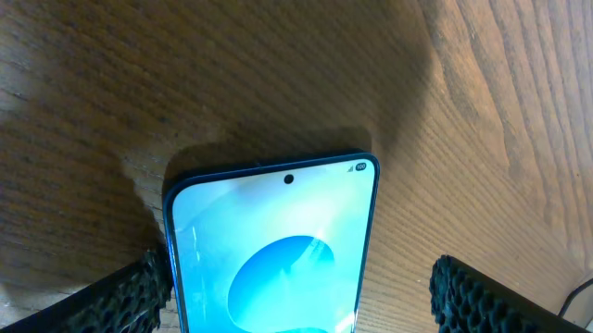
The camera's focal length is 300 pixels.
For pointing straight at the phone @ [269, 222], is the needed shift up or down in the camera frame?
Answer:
up
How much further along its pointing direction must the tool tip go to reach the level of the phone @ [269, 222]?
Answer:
approx. 1.0 cm
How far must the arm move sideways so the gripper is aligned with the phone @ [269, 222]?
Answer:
left 0.9 cm
